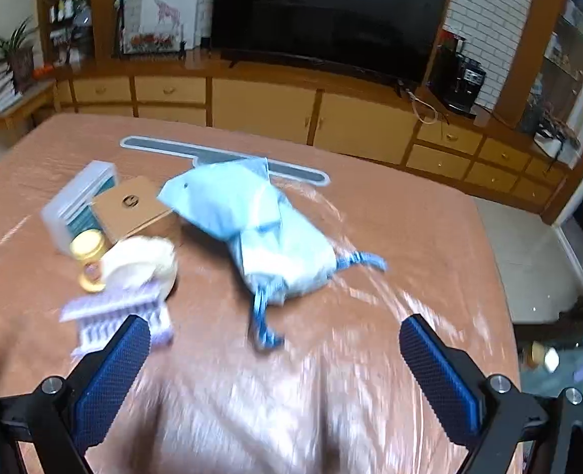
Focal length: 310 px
what's the real distance the point at [493, 48] to the point at [245, 50]
Answer in inches. Just the number.
67.0

How far away from the viewer does the point at [218, 452] sit (inches)? Just the number.
5.9

The point at [445, 413] is how far from the camera (inches)? Just the number.
2.7

camera to the point at [245, 50] distance pls
Answer in inches. Just the number.
56.6

Depth reading at the point at [329, 343] (inches)? Just the number.
8.3

